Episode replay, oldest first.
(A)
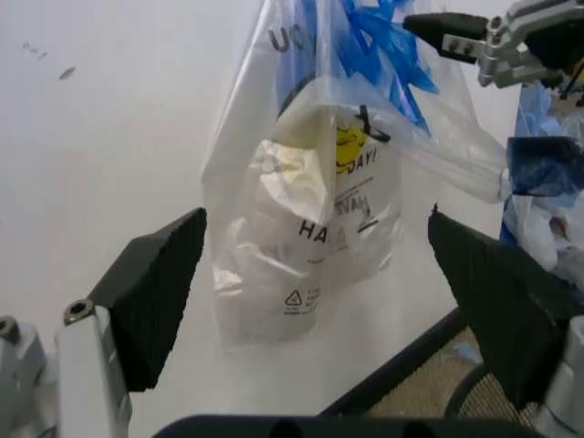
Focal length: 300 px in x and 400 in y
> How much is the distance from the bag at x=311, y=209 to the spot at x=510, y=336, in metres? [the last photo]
0.222 m
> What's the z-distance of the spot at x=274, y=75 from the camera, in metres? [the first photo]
0.290 m
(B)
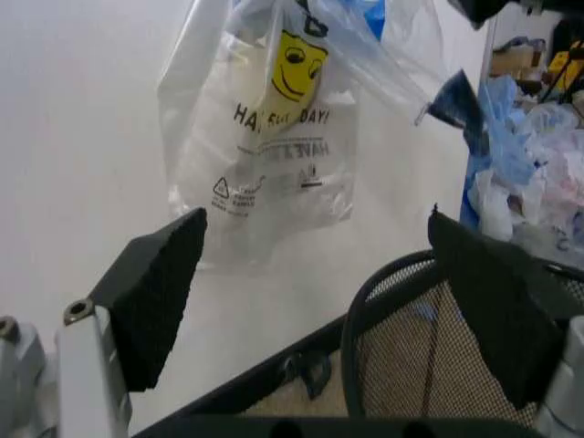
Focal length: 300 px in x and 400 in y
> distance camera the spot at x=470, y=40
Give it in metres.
0.595 m
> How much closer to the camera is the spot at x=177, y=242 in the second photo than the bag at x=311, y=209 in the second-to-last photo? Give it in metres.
0.197 m
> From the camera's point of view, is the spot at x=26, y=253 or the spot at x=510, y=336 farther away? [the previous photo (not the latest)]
the spot at x=26, y=253
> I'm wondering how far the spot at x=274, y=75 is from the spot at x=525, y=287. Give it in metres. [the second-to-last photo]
0.257 m
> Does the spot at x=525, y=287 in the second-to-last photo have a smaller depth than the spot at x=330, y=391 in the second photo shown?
yes
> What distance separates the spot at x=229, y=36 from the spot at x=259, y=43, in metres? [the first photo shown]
0.029 m
